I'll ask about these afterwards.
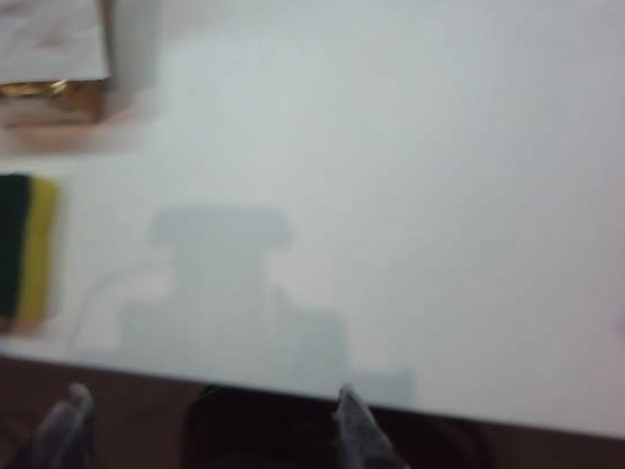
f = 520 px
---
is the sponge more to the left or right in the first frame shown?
Left.
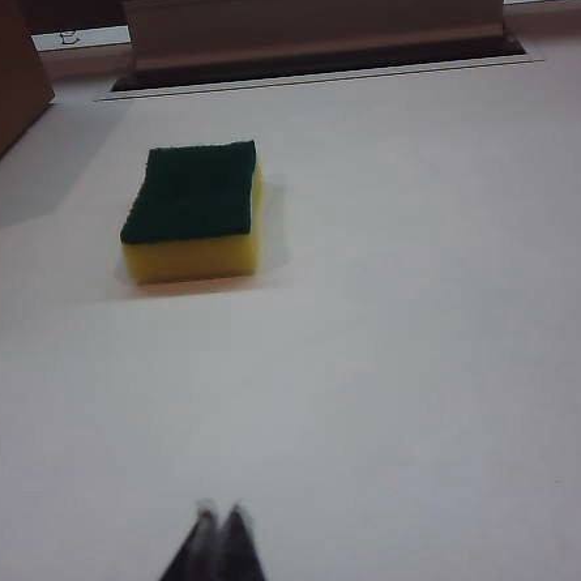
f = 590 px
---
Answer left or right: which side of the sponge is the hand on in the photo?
Right.
